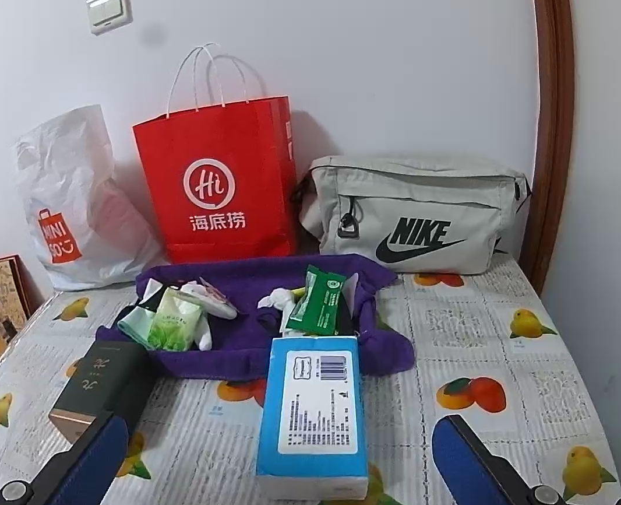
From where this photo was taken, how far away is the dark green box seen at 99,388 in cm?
30.2 centimetres

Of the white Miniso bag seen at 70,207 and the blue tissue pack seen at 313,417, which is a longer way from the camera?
the white Miniso bag

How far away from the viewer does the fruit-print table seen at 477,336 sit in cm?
43.3 centimetres

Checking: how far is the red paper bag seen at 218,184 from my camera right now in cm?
54.0 centimetres

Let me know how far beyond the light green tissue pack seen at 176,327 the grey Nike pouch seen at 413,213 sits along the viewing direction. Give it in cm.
11.5 centimetres

